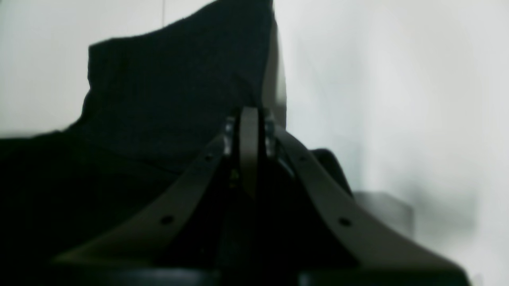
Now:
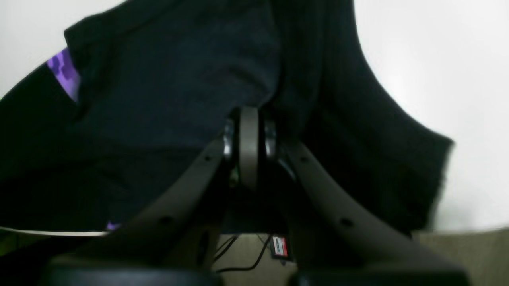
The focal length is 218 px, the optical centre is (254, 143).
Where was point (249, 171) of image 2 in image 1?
moved
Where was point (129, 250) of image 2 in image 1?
on the gripper
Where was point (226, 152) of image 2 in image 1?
on the gripper
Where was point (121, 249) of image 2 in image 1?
on the gripper
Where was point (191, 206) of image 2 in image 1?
on the gripper
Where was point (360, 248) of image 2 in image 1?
on the gripper
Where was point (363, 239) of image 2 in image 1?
on the gripper
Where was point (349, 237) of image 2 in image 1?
on the gripper
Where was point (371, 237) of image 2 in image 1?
on the gripper
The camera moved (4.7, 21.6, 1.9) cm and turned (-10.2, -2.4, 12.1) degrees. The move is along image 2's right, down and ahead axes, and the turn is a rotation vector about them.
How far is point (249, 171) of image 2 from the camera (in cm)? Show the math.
Match in image 1: it moved, so can't triangulate
Estimated depth ~ 9.5 cm
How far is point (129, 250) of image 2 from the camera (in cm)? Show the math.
Match in image 1: it moves with the camera, so can't triangulate
Estimated depth ~ 4.8 cm
